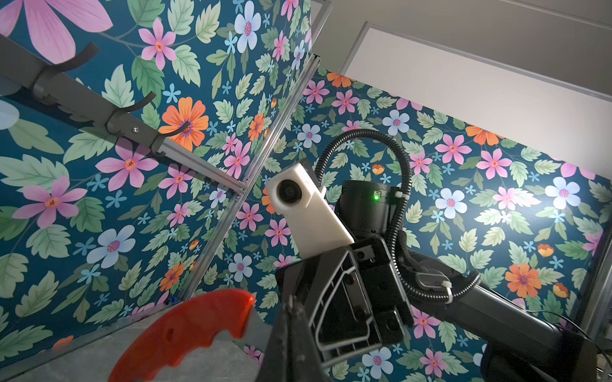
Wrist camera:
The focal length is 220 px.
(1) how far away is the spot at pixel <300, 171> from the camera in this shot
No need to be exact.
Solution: 18 cm
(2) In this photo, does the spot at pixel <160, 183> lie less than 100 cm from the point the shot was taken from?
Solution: Yes
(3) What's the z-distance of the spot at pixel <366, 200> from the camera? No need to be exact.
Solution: 25 cm
